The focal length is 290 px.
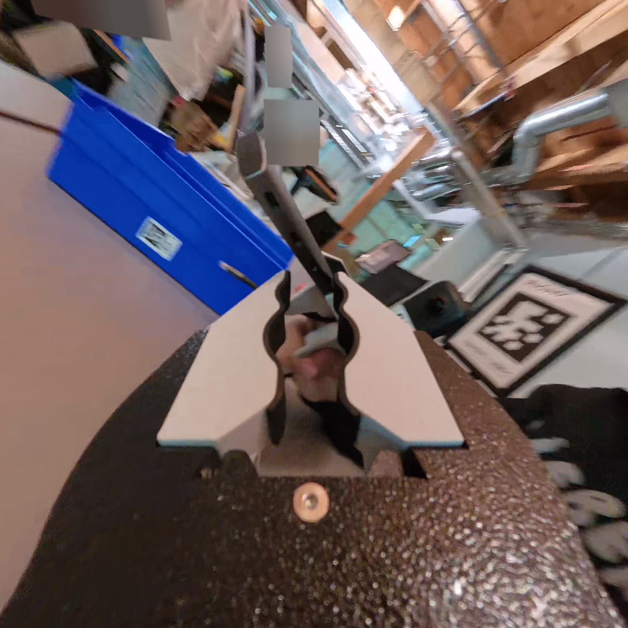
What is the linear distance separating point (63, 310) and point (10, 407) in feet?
0.277

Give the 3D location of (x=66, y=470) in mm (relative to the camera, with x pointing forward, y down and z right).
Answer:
(144, 76, -122)

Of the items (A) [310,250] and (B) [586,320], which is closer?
(A) [310,250]

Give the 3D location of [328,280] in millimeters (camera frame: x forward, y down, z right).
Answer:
(147, -18, 7)

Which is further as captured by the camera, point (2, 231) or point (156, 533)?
point (2, 231)

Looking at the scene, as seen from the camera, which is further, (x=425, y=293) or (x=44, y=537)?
(x=425, y=293)

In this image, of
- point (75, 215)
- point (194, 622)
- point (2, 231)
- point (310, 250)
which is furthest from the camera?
point (75, 215)

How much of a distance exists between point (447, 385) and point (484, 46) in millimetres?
3499

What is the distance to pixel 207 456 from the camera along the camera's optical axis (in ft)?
0.204

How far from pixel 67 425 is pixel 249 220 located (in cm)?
42.4

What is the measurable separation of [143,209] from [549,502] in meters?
0.385

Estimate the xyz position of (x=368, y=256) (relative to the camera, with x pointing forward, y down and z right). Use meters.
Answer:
(2.053, -0.420, 0.392)

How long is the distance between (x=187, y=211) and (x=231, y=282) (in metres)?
0.091

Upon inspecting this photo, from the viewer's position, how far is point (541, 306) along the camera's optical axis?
67.0cm

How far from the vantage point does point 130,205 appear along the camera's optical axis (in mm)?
317

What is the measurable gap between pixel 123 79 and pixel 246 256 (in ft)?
6.709

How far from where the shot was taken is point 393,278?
1.537m

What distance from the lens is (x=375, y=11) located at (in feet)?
9.187

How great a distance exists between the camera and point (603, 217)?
2.997m

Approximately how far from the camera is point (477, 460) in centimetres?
6.2

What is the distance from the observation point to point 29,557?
116 millimetres

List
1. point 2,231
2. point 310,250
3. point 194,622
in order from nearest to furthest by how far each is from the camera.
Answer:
point 194,622 < point 310,250 < point 2,231

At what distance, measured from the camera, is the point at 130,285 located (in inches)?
11.07
